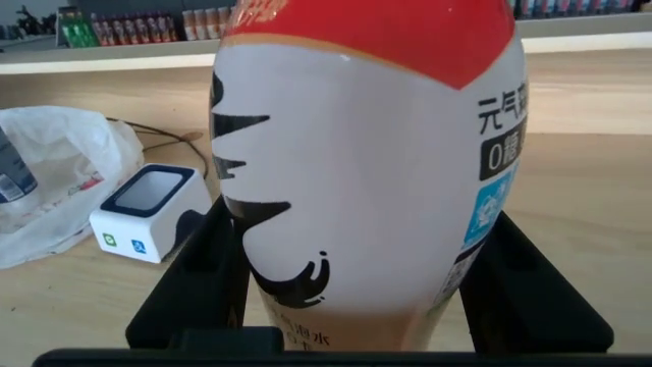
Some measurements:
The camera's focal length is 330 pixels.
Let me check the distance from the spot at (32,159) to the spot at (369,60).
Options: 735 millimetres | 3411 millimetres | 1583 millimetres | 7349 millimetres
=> 735 millimetres
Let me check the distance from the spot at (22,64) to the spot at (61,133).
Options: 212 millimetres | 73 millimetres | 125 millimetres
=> 212 millimetres
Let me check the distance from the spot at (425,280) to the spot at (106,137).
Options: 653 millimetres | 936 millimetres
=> 653 millimetres
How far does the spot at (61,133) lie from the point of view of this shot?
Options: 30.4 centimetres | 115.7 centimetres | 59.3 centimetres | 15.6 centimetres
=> 59.3 centimetres
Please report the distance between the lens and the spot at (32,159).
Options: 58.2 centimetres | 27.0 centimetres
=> 58.2 centimetres
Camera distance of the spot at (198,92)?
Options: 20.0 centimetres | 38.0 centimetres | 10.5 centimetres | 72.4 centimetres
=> 72.4 centimetres
